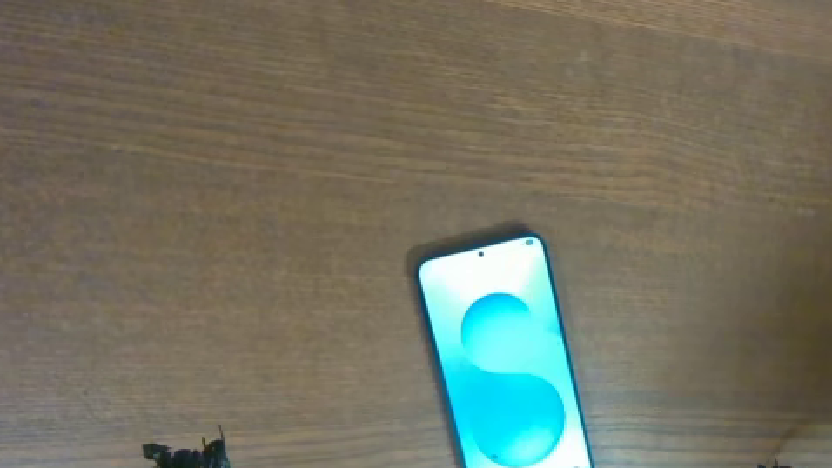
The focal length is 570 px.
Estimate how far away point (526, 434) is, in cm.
32.5
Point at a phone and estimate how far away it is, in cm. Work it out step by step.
Position in the image: (488, 291)
Edge pixels: (446, 393), (569, 364)
Span in the image = √((569 - 446)² + (393 - 364)²) = 126 px
Real span ≈ 7.3 cm
Distance = focal length · real span / span in the image = 570 · 7.3 / 126 = 33.0 cm
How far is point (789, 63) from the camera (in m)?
0.374
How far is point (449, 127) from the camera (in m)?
0.317
